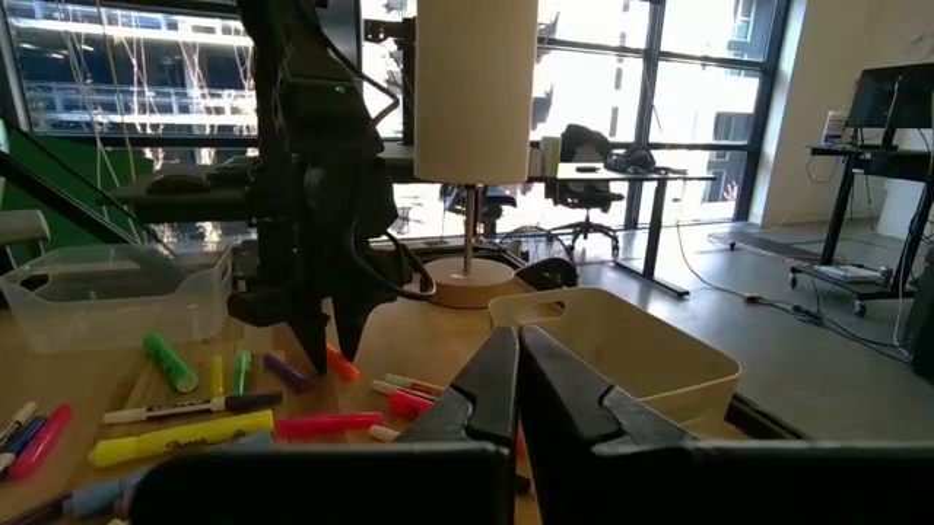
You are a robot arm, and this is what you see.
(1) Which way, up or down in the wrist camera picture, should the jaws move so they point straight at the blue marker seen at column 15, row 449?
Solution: down
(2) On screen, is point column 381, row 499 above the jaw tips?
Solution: no
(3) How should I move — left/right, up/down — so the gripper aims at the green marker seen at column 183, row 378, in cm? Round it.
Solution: 28 cm left, 20 cm down
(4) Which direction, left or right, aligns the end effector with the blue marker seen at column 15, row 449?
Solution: left
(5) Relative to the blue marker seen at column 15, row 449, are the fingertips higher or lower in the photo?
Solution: higher
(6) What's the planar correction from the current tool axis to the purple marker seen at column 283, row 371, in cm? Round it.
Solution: 20 cm left, 20 cm down
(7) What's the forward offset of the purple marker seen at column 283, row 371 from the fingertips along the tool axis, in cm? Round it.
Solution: approximately 30 cm
